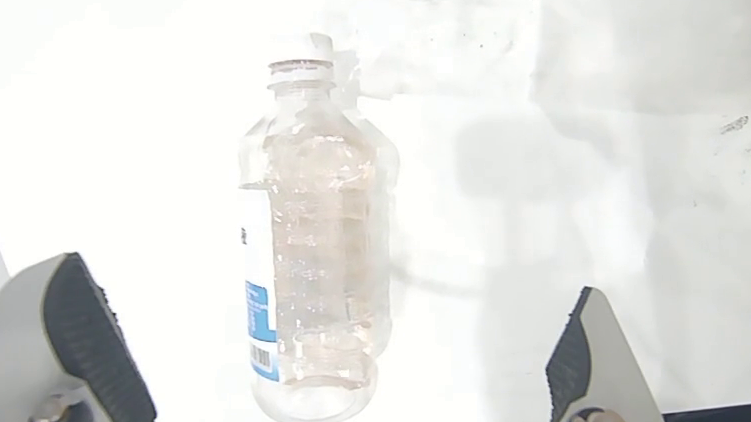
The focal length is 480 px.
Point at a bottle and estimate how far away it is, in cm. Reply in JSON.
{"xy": [310, 171], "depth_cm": 21.6}
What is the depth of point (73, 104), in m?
0.280
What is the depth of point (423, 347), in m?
0.280
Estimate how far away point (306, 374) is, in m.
0.233
